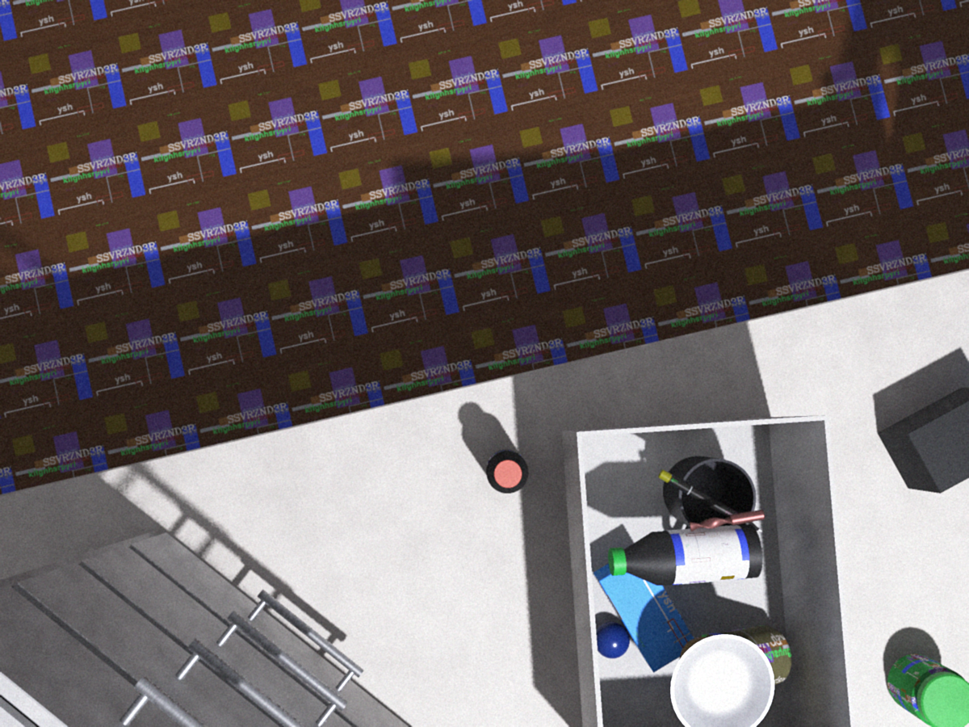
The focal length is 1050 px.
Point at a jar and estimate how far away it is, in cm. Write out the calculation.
Pixel: (929, 691)
Opposite edges: (918, 717), (944, 667)
Size in the image = sqrt((944 - 918)^2 + (717 - 667)^2) = 56 px
True size ≈ 6.5 cm
Depth = focal length * true size / size in the image = 1050 * 6.5 / 56 = 121.9 cm
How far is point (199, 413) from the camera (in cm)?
202.2
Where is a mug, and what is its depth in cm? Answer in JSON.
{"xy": [712, 483], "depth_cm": 129.1}
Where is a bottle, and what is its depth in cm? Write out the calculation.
Pixel: (691, 556)
Opposite edges: (609, 562), (762, 550)
Size in the image = sqrt((762 - 609)^2 + (562 - 550)^2) = 153 px
True size ≈ 16.4 cm
Depth = focal length * true size / size in the image = 1050 * 16.4 / 153 = 112.5 cm
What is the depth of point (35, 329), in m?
2.032
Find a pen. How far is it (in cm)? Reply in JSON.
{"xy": [699, 495], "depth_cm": 117.4}
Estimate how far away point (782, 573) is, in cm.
128.3
